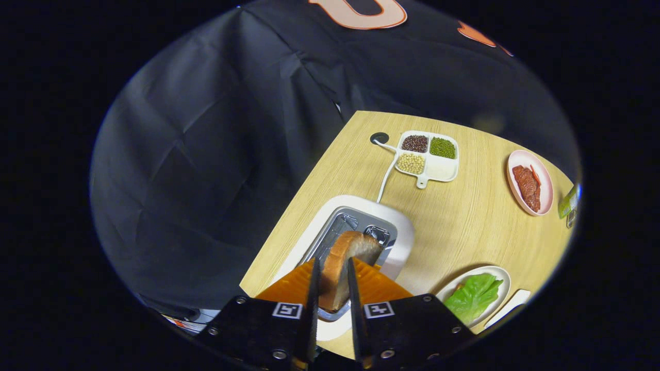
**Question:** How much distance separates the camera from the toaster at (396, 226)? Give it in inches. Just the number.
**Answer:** 6.2

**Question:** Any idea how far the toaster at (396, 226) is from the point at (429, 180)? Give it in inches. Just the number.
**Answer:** 9.2

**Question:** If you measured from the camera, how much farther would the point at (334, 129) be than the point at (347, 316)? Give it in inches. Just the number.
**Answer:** 27.9

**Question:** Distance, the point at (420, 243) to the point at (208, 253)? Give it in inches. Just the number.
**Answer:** 32.6

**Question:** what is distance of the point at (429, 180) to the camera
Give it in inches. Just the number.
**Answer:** 12.9

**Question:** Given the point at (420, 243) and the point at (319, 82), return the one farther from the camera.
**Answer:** point at (319, 82)

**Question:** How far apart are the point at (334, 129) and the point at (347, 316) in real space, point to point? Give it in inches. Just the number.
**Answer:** 34.6

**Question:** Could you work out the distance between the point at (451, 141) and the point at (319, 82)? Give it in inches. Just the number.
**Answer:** 25.2

